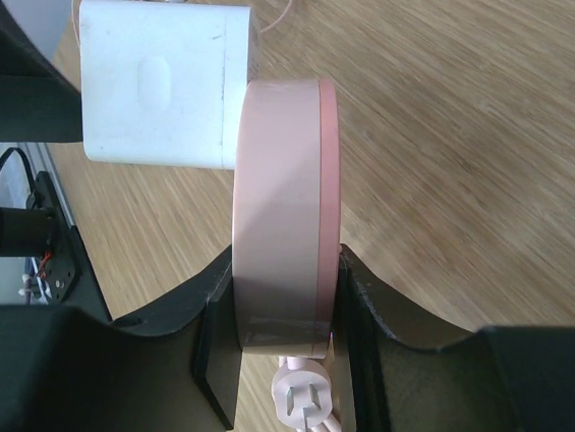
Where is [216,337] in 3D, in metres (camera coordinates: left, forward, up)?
(0.015, 0.083, -0.025)

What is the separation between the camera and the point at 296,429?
25.9 centimetres

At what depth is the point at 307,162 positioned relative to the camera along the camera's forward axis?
0.104 m

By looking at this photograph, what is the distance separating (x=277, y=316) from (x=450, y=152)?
15.0cm

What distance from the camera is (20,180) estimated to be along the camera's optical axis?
0.647 meters

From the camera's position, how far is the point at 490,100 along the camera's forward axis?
0.202 meters

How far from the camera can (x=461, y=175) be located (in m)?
0.208

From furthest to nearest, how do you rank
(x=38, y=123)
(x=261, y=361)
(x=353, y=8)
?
(x=261, y=361) > (x=353, y=8) > (x=38, y=123)

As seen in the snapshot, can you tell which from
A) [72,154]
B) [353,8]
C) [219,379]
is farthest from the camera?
[72,154]

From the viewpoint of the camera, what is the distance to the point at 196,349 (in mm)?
70

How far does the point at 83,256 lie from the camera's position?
18.94 inches

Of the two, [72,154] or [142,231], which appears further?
[72,154]

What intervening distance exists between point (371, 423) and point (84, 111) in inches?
4.92

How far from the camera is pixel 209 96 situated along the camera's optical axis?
0.128 metres

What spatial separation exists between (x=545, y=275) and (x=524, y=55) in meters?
0.108

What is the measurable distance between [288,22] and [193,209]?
173 millimetres

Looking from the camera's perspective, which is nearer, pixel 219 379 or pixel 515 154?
pixel 219 379

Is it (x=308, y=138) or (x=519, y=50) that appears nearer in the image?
(x=308, y=138)

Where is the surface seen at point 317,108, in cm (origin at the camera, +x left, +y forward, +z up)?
(-0.8, 11.2, 3.0)

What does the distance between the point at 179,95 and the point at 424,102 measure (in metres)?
0.151

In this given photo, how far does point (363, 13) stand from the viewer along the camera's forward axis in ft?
0.836

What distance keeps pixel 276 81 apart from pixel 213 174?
223 mm

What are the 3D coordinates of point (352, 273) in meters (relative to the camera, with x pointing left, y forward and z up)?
(-0.019, 0.114, -0.016)
